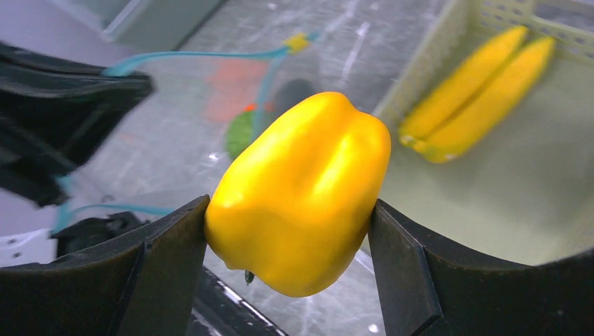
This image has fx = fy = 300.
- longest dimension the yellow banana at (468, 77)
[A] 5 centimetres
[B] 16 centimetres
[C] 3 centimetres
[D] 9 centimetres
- B
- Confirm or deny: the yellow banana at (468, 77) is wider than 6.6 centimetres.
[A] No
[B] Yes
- A
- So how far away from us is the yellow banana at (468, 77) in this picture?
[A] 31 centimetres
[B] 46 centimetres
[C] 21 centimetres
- A
